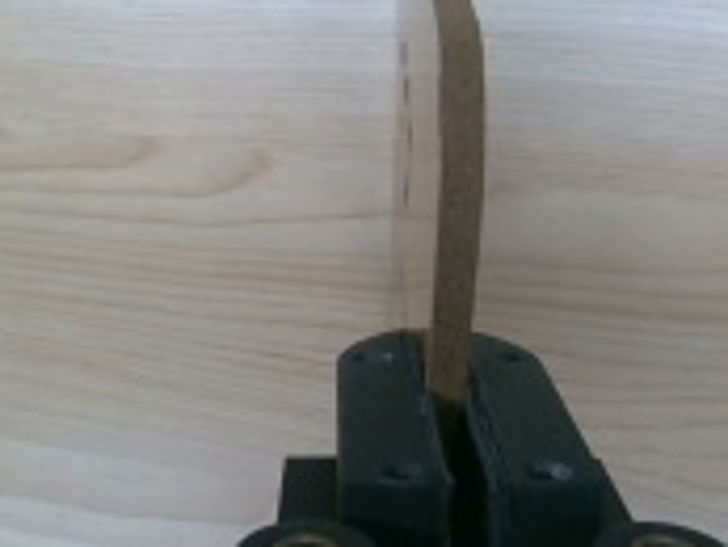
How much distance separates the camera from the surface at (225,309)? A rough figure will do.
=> about 26 cm
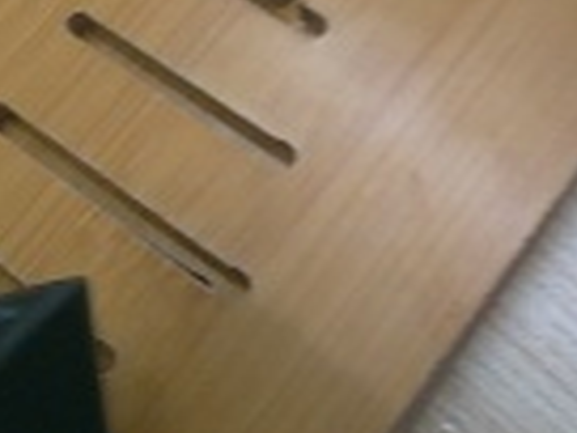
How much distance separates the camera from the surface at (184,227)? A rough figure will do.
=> about 11 cm
